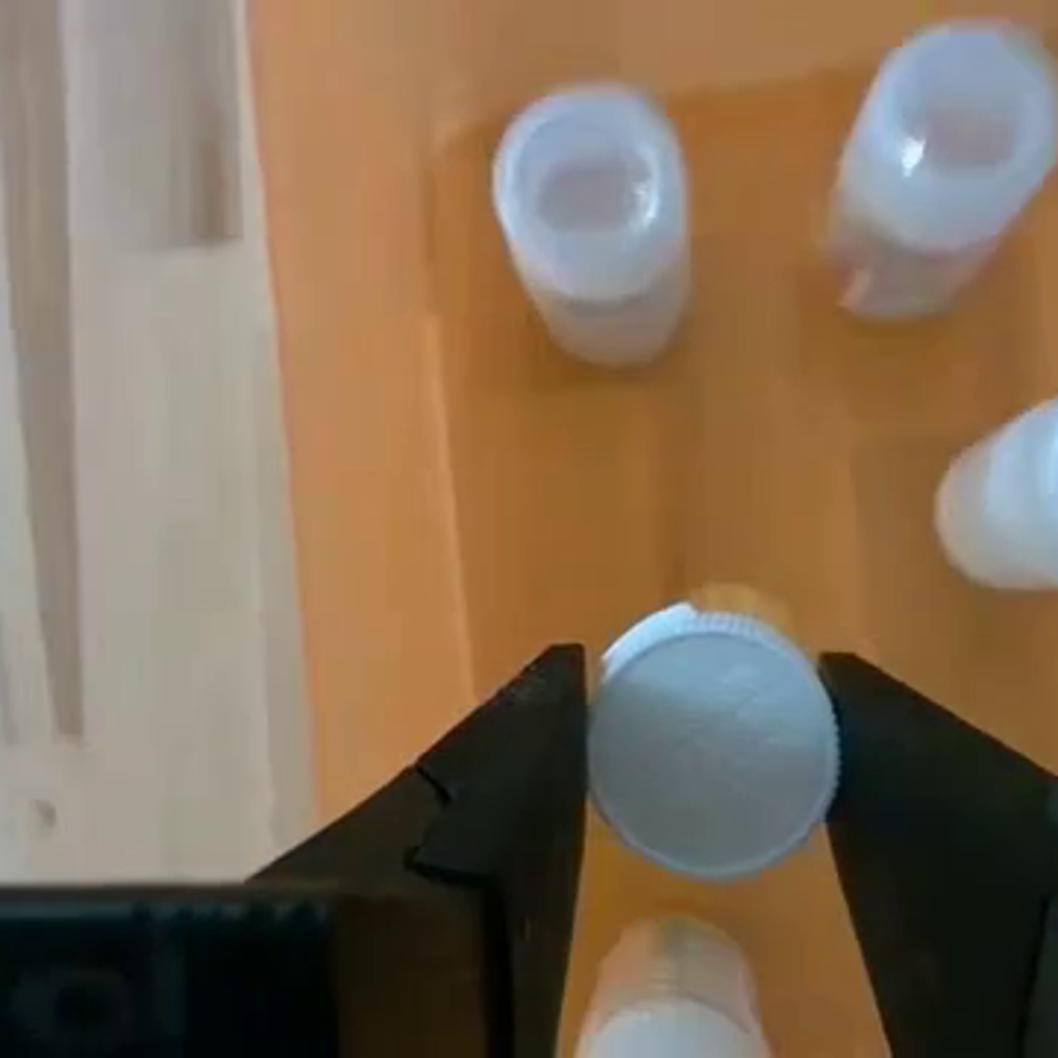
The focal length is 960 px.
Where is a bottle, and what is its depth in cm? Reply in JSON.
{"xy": [962, 121], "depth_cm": 15.0}
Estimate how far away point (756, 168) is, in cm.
21.7
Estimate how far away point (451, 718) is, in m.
0.212
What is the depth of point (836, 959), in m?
0.201
